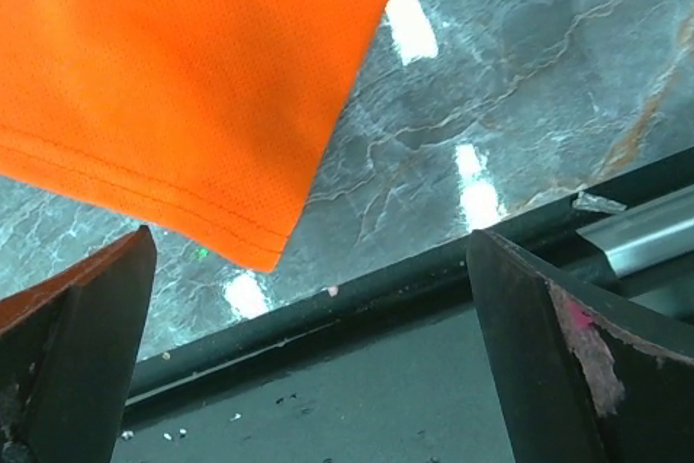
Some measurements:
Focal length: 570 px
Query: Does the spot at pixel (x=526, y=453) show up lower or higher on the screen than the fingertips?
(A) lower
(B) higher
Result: (A) lower
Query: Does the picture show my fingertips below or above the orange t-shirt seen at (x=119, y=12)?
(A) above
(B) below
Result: (B) below
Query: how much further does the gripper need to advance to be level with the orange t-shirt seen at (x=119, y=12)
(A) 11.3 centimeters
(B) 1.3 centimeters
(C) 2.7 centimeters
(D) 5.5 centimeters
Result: (D) 5.5 centimeters
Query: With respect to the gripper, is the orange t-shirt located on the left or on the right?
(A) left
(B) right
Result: (A) left
